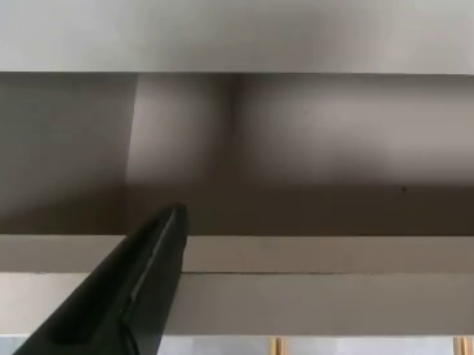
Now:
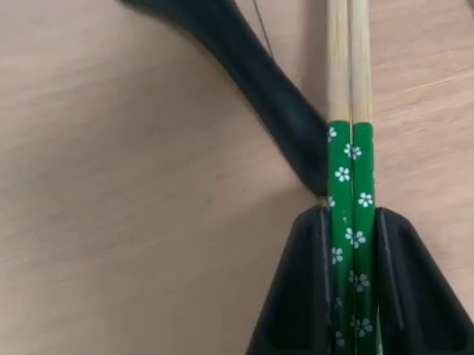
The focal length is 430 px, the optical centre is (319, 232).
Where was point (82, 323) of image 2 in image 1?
out of view
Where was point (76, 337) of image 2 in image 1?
out of view
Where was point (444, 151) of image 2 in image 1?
out of view
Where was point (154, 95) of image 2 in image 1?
out of view
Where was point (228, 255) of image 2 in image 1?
out of view
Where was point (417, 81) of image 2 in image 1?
out of view
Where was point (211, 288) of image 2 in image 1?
out of view
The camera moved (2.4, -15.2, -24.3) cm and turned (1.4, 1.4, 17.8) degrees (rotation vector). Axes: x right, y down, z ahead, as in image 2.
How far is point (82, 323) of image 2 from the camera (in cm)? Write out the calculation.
Match in image 1: out of view, so can't triangulate
Estimated depth ≈ 16.5 cm
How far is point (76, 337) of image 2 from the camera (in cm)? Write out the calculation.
Match in image 1: out of view, so can't triangulate
Estimated depth ≈ 16.3 cm
